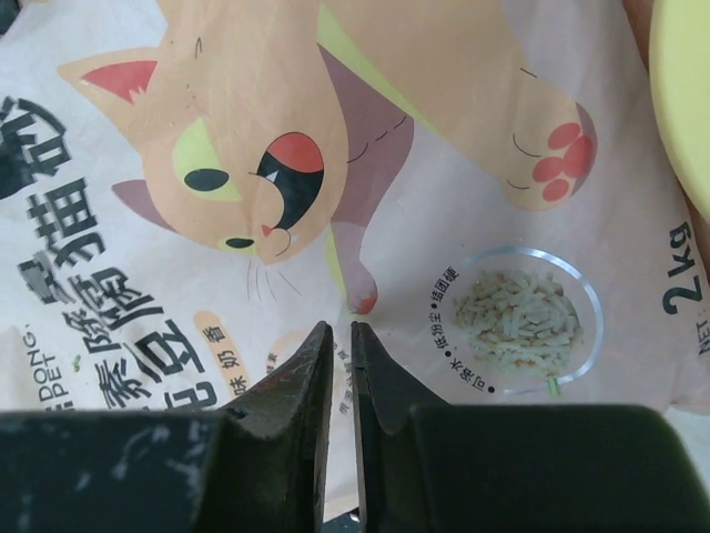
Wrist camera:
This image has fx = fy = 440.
**what is distance between the point at (460, 344) and the point at (652, 275)
(Unit: mm)**
59

**Tell me how far into the scene the point at (652, 275) sits, measured from the camera. (Unit: mm)**
125

**Give the 3D distance separating the point at (95, 21) and the point at (510, 220). (Unit: mm)**
135

**Work out how far the point at (617, 20) is from the point at (211, 30). (Unit: mm)**
107

**From where this photo was taken, how far away is the point at (95, 21)? (Unit: mm)**
127

**Compare the depth of the point at (617, 20) and the point at (460, 344); which is closer to the camera?**
point at (617, 20)

**depth of the point at (211, 30)
(Unit: mm)**
119

